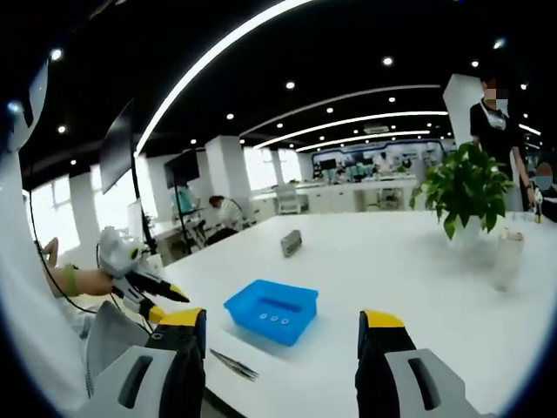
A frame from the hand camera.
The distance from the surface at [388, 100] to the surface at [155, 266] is 4728 mm.
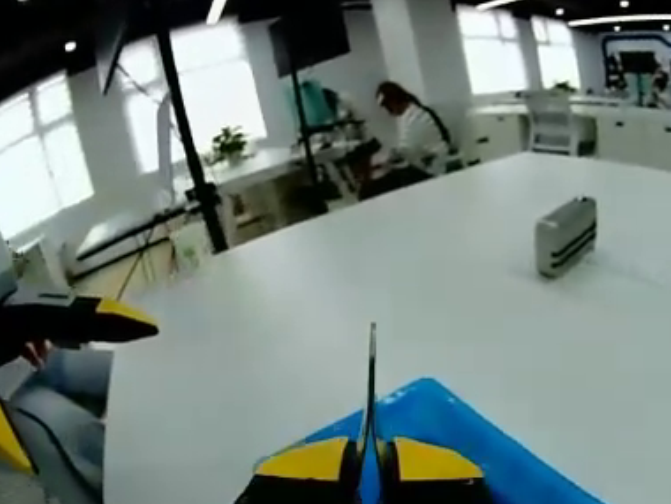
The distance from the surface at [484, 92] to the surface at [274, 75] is 2856 mm.
